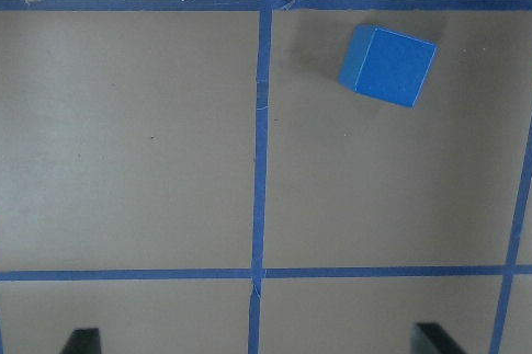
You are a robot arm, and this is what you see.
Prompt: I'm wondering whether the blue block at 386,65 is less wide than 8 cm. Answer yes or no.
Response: Yes.

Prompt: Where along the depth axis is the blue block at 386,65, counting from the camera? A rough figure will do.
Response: From where the picture was taken, the blue block at 386,65 is about 0.37 m away.

